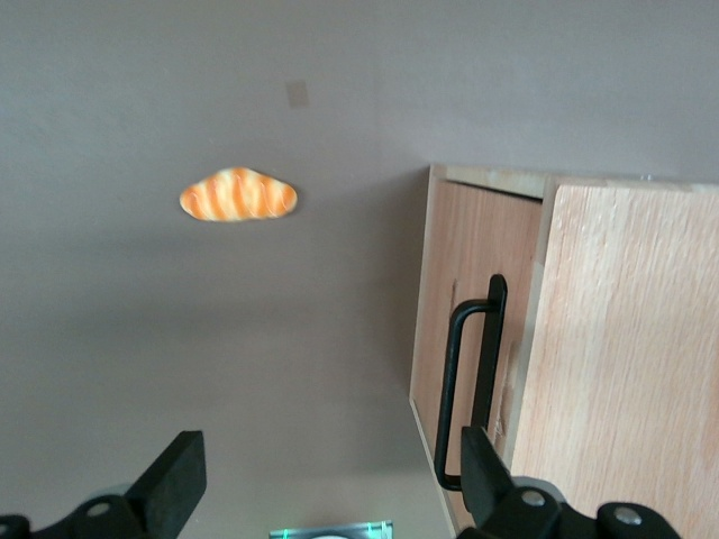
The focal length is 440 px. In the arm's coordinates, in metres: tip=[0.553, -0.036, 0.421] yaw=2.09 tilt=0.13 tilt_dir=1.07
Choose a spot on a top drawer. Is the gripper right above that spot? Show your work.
Top drawer: pixel (476, 337)
Spot straight below the gripper: (329, 229)
Gap right in the picture ~ 0.127 m
Gap up in the picture ~ -0.061 m
Picture right, in the arm's axes = (cos(yaw), sin(yaw)) = (cos(2.09), sin(2.09)) = (-0.496, 0.868)
Picture up, in the arm's axes = (-sin(yaw), cos(yaw)) = (-0.868, -0.496)
Move = gap right * picture right + gap up * picture up = 0.127 * (-0.496, 0.868) + (-0.061) * (-0.868, -0.496) = (-0.010, 0.140) m
New position = tip + move = (0.553, -0.036) + (-0.010, 0.140) = (0.543, 0.104) m
Length of the move = sqrt((-0.010)**2 + 0.140**2) = 0.140 m
Lined up (within 0.02 m)? 0.140 >= 0.02, so no
